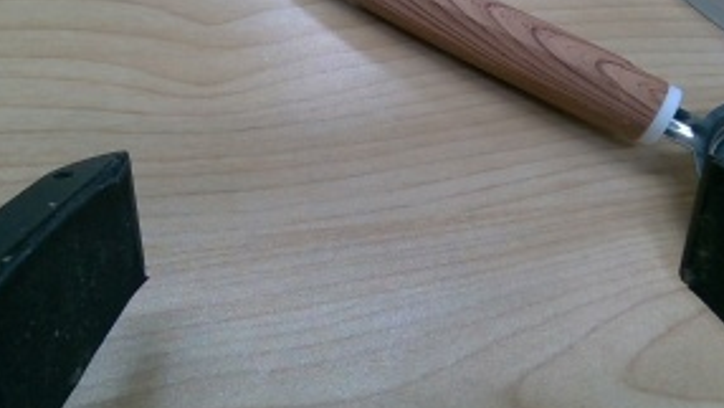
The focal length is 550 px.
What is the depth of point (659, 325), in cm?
12.8
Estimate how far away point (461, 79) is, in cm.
16.6
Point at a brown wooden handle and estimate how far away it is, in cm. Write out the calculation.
Location: (517, 46)
Endpoints: (471, 61), (499, 4)
Span in the image = sqrt((499 - 471)^2 + (61 - 4)^2) = 64 px
True span: about 1.8 cm
Distance from the camera = focal length * true span / span in the image = 550 * 1.8 / 64 = 15.5 cm
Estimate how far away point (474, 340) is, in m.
0.118
